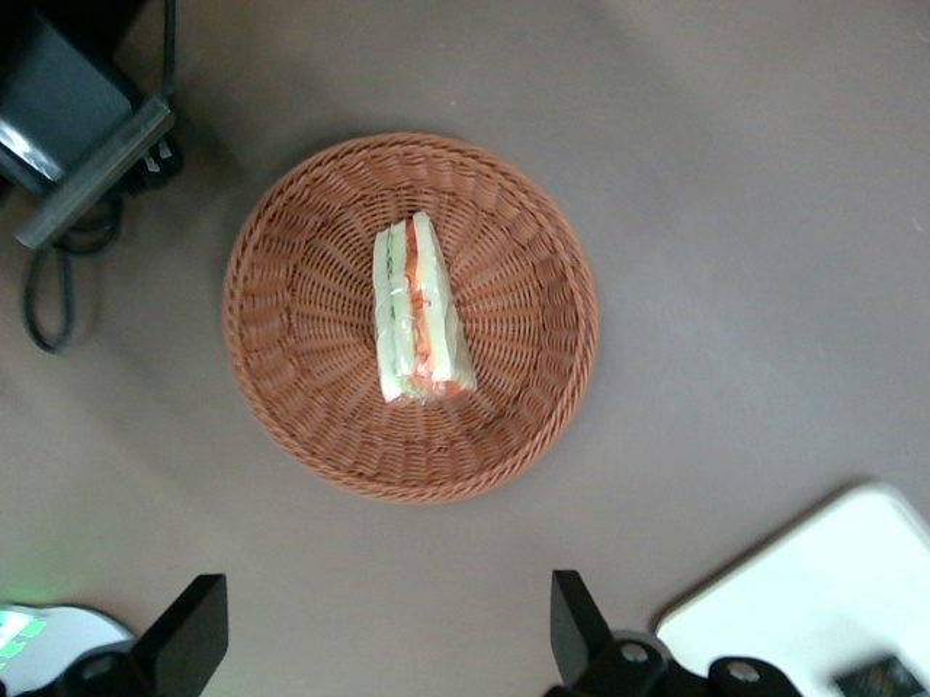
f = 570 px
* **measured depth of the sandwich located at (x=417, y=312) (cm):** 39.1
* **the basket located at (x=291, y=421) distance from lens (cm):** 47.3
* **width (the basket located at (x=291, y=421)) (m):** 0.291
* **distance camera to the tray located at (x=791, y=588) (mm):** 532
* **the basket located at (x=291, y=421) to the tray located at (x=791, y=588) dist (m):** 0.488
